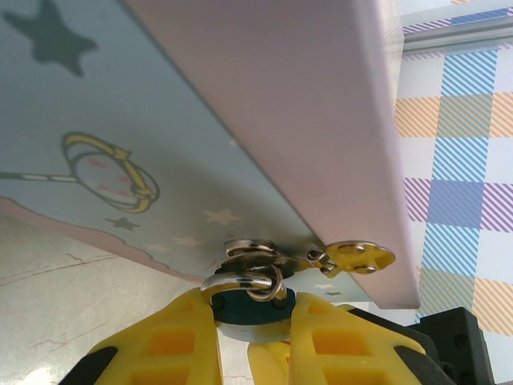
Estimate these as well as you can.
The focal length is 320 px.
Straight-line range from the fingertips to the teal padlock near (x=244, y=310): 0.9 centimeters.
